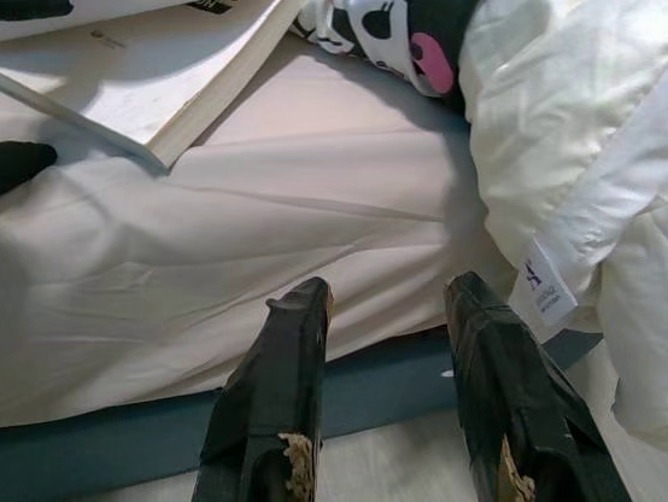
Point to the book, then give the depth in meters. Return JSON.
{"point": [132, 62], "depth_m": 0.241}
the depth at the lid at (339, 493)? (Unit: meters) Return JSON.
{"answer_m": null}
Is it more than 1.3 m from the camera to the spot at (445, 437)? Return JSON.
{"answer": false}
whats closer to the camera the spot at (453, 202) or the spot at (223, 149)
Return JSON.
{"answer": "spot at (223, 149)"}
